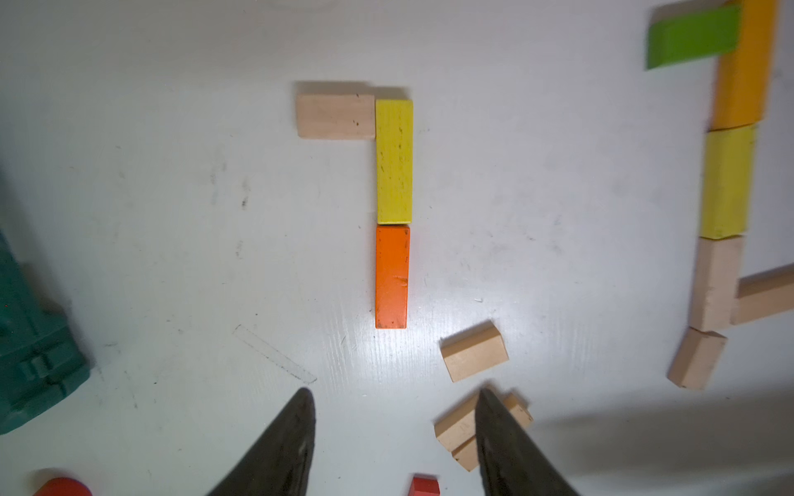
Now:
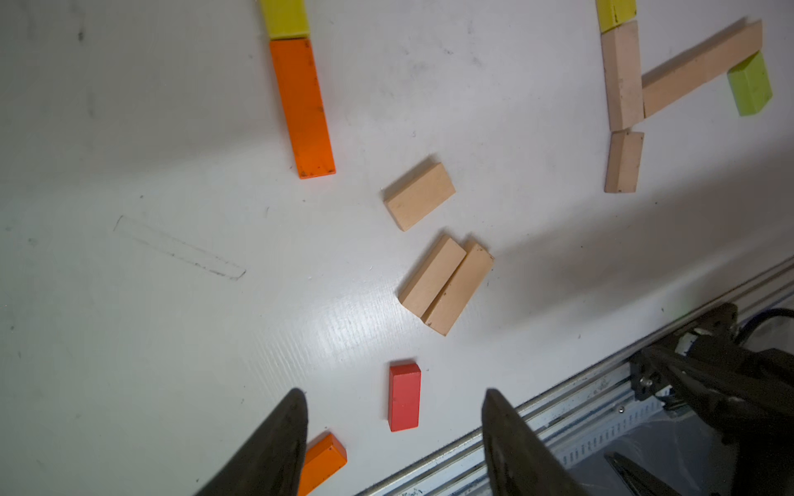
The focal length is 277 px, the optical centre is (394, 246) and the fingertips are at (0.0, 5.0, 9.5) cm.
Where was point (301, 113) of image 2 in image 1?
[388, 280]
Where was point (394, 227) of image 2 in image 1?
[445, 373]
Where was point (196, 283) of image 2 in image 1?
[278, 380]
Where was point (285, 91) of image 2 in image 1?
[380, 263]
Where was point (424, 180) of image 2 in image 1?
[481, 346]
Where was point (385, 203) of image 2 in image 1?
[442, 352]
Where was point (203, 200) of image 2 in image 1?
[298, 324]
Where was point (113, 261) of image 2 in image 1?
[227, 353]
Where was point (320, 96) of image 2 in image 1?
[407, 271]
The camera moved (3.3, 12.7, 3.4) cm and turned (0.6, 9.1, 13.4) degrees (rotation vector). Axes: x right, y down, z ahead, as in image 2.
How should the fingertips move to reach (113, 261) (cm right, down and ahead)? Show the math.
In image 1: (227, 353)
Lens distortion: small
Without the rotation = (227, 353) rotated by (-0.6, -9.1, -13.4) degrees = (194, 414)
Parallax in y = 414 - 261 = 153 px
Pixels from centre = 414 - 246 = 168 px
Depth = (focal length * move down - pixels from centre * move ahead) / parallax = (277 * 12.7 - 168 * 3.4) / 153 = (3517.9 - 571.2) / 153 = 2946.7 / 153 = 19.3 cm
Right of the camera = (x - centre x) * depth / focal length = (113 - 394) * 19.3 / 277 = -19.6 cm
Down from the camera = (y - centre y) * depth / focal length = (261 - 246) * 19.3 / 277 = 1.0 cm
From the fingertips = (right, down, depth) - fingertips = (-19.6, 1.0, 19.3) - (0.0, 5.0, 9.5) = (-19.6, -4.0, 9.8) cm
Between the fingers? no
